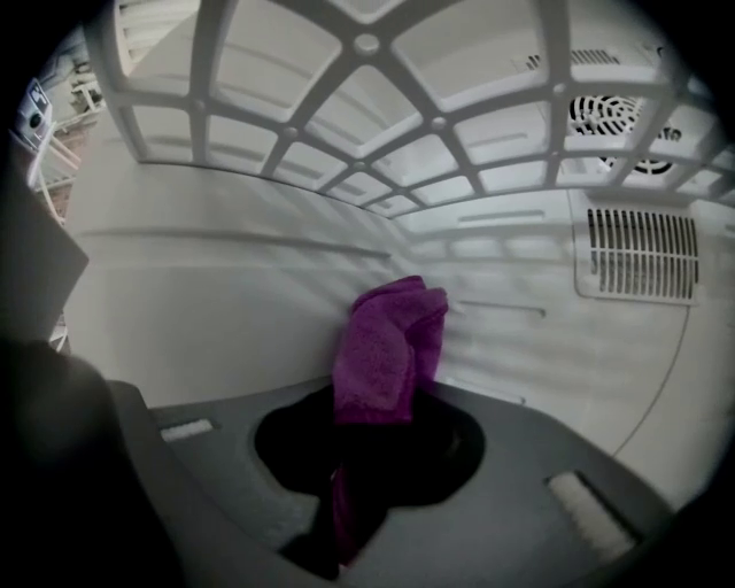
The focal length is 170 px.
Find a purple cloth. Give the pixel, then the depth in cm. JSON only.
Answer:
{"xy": [385, 345], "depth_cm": 8.3}

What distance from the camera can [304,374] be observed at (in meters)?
0.09

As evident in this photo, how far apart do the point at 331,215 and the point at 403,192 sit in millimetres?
42

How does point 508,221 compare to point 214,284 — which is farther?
point 508,221

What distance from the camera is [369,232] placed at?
11.5cm

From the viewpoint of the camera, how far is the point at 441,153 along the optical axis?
10.8 cm

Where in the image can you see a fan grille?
(627, 114)

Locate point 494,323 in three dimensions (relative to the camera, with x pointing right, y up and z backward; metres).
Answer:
(0.081, -0.020, -0.102)

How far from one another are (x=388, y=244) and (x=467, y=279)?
64 millimetres

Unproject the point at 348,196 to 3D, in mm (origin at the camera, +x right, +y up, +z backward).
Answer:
(-15, 59, -98)

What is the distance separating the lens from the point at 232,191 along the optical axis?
5.6cm

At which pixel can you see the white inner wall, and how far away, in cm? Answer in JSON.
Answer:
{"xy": [231, 298], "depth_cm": 6.3}

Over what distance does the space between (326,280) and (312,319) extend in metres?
0.02

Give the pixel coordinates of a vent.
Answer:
[639,254]

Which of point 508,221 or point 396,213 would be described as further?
point 396,213

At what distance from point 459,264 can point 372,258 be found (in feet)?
0.21

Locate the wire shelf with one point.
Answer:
(369,102)

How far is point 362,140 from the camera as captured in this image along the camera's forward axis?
0.345ft

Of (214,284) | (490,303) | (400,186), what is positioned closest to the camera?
(214,284)

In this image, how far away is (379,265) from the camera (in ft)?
0.41

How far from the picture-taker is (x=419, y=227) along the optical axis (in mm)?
136

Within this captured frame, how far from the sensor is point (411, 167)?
0.414 ft
